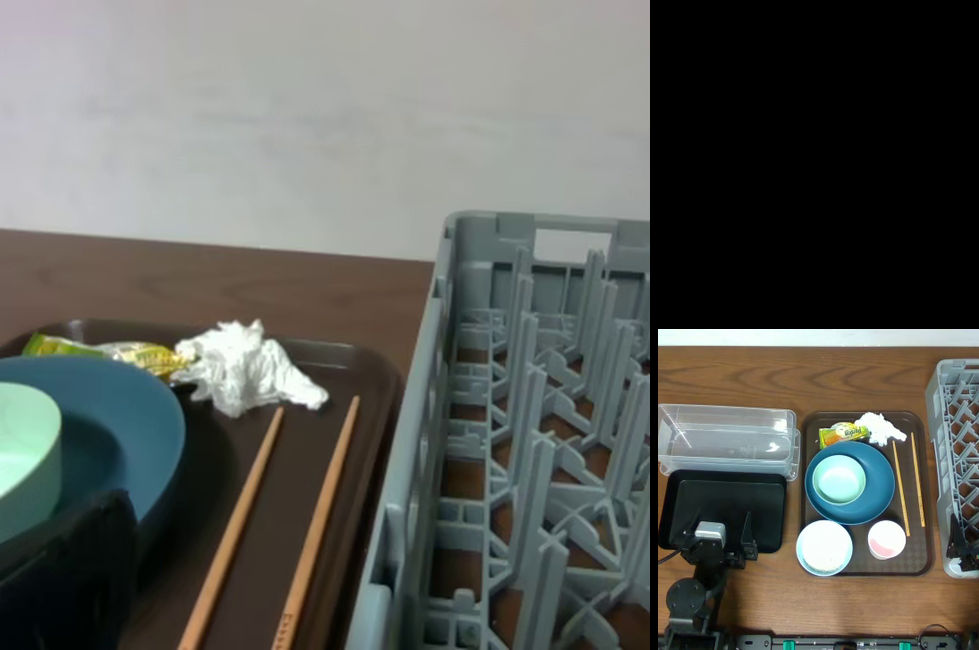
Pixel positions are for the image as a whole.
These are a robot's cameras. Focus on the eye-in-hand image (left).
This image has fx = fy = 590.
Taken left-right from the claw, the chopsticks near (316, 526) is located 5.1 cm to the left.
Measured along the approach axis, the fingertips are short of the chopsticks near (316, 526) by 16.1 cm.
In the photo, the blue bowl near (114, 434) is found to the left of the gripper.
